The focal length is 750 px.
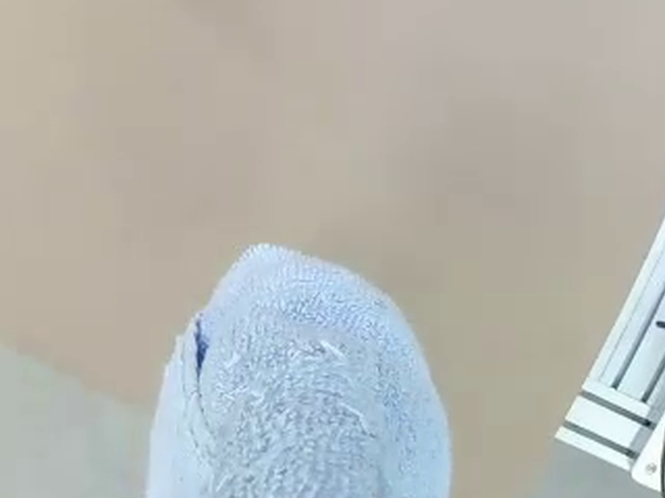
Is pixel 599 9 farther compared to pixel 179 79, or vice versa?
pixel 179 79

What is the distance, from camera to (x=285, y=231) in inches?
18.05

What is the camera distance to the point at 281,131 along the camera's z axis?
1.479 feet

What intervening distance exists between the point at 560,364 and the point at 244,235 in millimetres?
211

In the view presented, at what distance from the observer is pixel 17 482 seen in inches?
59.25

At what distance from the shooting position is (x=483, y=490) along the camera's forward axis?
463 millimetres

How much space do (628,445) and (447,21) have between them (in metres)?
0.388

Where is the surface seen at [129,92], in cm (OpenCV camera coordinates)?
(-12.7, -10.1, 45.9)

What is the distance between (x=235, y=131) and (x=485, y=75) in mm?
153

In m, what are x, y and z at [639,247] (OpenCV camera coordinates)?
(0.186, -0.004, 0.432)

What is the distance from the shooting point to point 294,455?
0.337 ft

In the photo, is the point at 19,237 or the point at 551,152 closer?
the point at 551,152

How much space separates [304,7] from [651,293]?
354 mm

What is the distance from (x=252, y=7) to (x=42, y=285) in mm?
231

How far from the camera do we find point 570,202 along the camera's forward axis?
1.424 ft

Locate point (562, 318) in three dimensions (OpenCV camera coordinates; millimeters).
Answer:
(140, 40, 444)

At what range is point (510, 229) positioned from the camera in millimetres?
441

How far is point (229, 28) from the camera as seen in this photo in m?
0.446

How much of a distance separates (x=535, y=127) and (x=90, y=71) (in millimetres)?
278

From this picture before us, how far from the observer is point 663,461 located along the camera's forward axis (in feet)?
1.874
